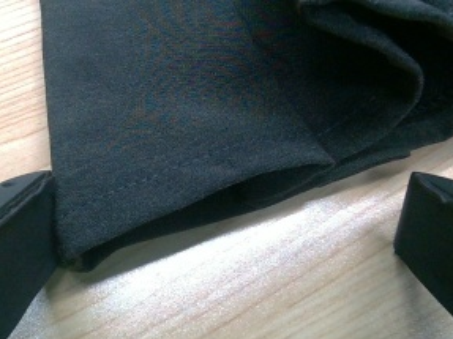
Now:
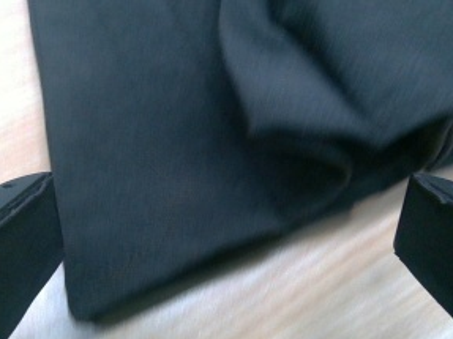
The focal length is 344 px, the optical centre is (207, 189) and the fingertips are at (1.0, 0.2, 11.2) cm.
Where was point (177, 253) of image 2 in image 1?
[198, 177]
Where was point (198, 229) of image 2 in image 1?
[225, 153]
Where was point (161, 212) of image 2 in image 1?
[179, 134]
